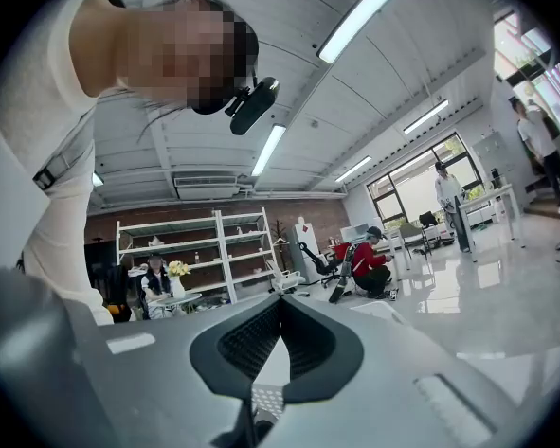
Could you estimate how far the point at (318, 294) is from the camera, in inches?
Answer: 93.1
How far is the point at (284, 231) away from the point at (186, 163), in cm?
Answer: 279.5
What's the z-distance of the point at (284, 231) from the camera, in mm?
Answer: 3880
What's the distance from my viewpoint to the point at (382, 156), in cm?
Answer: 359.0
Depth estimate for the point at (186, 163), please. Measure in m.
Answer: 2.332
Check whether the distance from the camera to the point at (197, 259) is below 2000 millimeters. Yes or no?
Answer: no
